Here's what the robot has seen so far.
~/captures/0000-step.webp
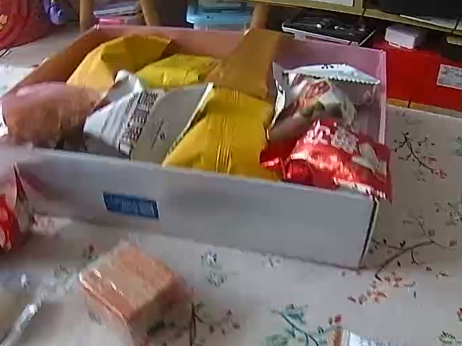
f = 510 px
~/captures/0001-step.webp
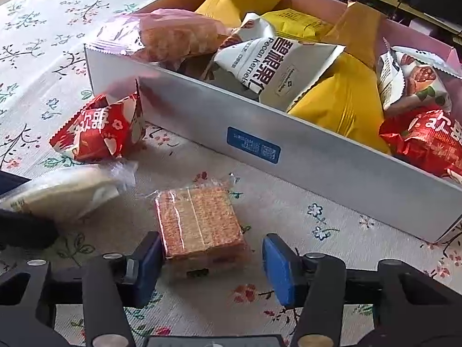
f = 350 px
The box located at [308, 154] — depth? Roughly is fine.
7 inches
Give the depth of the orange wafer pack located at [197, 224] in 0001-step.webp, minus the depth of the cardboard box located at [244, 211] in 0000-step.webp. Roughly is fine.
-4 inches
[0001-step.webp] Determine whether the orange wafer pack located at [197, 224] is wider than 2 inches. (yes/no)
No
